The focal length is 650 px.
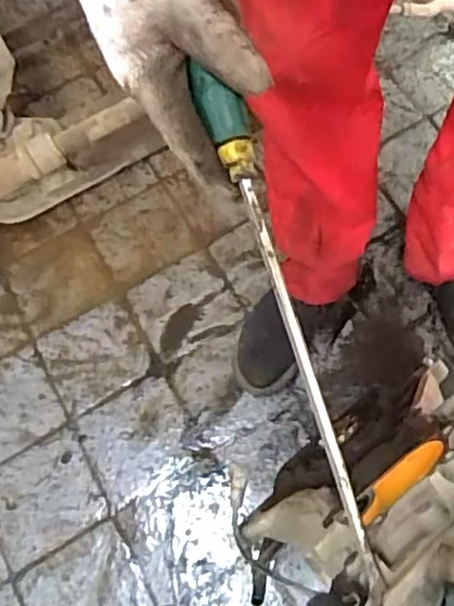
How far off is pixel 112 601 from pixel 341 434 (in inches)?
17.46

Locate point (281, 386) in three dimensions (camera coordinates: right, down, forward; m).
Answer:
(0.086, 0.125, 0.983)

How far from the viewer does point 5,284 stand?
114.2cm

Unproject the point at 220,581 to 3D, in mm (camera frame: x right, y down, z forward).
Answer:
(-5, 372, 889)

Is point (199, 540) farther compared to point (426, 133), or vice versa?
point (426, 133)

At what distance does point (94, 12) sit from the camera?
1.243 feet

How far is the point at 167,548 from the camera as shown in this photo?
92.6cm

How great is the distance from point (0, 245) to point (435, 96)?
813mm

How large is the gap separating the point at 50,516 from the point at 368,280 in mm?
585

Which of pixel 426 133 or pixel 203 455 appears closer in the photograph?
pixel 203 455

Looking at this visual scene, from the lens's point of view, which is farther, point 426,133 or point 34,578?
point 426,133

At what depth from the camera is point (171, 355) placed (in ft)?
3.401

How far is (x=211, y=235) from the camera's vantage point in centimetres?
110.9

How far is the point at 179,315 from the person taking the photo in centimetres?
106.0

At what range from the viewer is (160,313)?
1069 millimetres

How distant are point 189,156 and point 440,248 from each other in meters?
0.493

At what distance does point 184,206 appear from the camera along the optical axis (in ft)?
3.739

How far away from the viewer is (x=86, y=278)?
1.123 metres

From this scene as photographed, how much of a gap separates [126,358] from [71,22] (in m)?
0.722

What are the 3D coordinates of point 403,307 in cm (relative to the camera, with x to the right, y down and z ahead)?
(28.0, 0.7, 99.4)

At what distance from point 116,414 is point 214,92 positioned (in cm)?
70.9
